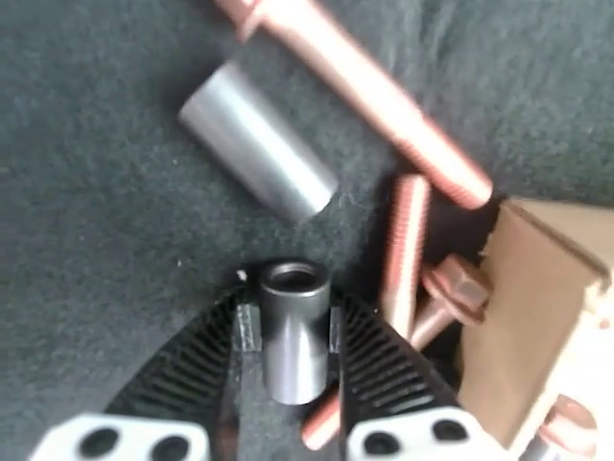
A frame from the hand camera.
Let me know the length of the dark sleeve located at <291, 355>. 40 millimeters
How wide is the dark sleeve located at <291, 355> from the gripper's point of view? 19 millimeters
